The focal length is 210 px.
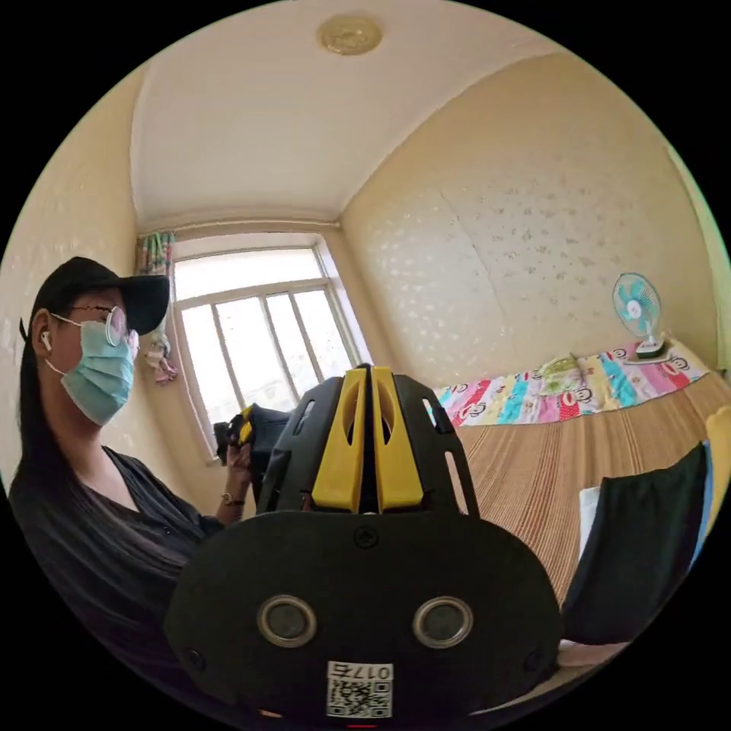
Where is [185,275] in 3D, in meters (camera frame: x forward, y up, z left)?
(1.589, 1.005, 1.873)

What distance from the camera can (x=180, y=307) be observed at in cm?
150.8

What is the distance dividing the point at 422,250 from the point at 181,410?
100.95 inches

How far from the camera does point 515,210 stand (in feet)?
3.391

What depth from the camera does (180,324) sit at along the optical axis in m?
1.481

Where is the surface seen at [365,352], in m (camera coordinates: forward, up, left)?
(2.428, 0.234, 0.014)

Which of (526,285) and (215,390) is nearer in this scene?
(526,285)

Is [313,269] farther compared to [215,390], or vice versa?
[313,269]

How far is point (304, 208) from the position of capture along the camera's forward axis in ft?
6.918

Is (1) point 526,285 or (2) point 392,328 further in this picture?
(2) point 392,328

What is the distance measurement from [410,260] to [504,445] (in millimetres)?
1815

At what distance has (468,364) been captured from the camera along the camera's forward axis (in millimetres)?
1829

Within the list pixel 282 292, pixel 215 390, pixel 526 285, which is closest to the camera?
pixel 526 285

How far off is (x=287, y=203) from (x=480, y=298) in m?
2.332

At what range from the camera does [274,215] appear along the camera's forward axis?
2.008 m

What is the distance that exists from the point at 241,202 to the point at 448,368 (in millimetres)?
2801

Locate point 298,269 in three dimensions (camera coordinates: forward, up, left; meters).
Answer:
(2.354, 1.253, 0.834)

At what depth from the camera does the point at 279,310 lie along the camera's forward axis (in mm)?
2125

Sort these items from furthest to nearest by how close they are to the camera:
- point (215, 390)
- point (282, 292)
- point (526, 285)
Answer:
point (282, 292) > point (215, 390) > point (526, 285)

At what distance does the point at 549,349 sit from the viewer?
48.37 inches

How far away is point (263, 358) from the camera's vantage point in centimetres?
191.8

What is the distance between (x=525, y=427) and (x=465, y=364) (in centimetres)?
109.4

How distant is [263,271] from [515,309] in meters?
2.520
